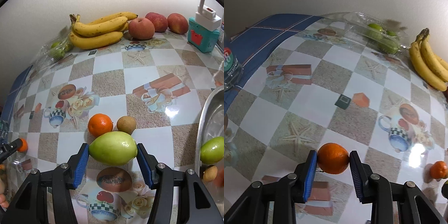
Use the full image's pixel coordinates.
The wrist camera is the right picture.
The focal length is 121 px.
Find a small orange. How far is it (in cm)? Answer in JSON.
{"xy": [333, 158], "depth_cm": 11.2}
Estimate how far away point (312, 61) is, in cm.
21.7
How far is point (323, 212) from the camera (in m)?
0.130
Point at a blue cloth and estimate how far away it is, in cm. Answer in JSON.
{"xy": [257, 39], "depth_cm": 24.7}
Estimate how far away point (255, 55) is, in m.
0.219
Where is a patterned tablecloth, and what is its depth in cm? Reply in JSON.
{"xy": [310, 109], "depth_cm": 18.3}
